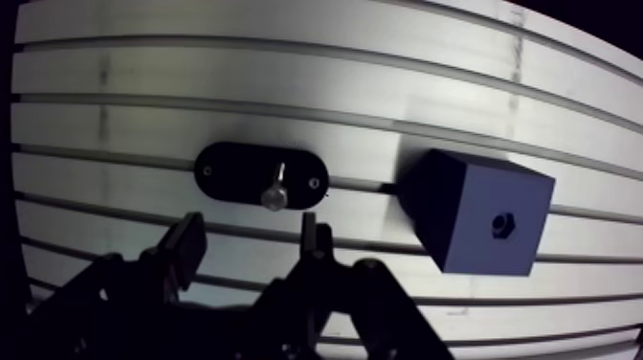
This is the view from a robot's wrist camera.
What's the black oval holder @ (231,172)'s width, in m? Approx. 0.045 m.
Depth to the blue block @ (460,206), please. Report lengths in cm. Approx. 21.8 cm.
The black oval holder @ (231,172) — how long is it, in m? Approx. 0.104 m.
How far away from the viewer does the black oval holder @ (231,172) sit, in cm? Approx. 27.2 cm.
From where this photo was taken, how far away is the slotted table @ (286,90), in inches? Approx. 10.6 in.
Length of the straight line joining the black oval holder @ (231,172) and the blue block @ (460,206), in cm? Approx. 16.6 cm.
